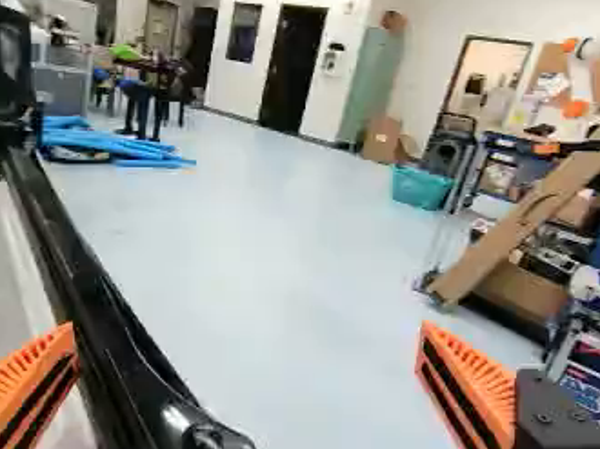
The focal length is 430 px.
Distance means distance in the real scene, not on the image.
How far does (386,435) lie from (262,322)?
0.62 m

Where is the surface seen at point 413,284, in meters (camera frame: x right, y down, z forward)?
(0.632, 0.344, 2.550)

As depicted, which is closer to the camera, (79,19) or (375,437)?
(375,437)

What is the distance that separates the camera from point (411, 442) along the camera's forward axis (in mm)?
1332

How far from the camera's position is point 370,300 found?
7.245 ft

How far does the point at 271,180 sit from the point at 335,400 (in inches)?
114.68

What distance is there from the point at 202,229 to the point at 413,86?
18.642 feet

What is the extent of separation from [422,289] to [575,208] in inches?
40.05

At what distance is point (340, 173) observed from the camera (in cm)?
528.6

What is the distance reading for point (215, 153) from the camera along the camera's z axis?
4.59 meters

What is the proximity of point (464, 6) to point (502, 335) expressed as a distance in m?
5.97

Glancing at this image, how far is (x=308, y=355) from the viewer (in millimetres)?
1603

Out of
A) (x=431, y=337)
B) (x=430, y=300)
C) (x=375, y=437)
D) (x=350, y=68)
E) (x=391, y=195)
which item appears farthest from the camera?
(x=350, y=68)

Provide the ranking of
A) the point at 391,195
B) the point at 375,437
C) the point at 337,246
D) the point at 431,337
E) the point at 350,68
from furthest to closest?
the point at 350,68 → the point at 391,195 → the point at 337,246 → the point at 375,437 → the point at 431,337

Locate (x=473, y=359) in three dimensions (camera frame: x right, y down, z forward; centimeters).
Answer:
(5.8, 4.6, 15.4)

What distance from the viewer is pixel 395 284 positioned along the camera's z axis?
249.2 centimetres

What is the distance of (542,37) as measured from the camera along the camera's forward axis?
633.3 cm

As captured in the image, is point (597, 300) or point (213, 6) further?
point (213, 6)

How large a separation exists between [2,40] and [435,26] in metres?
6.60

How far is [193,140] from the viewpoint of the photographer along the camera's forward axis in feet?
16.26

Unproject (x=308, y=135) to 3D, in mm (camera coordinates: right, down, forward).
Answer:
(112, -1436, 7166)

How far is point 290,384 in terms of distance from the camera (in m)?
1.41

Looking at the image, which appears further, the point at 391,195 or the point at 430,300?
the point at 391,195
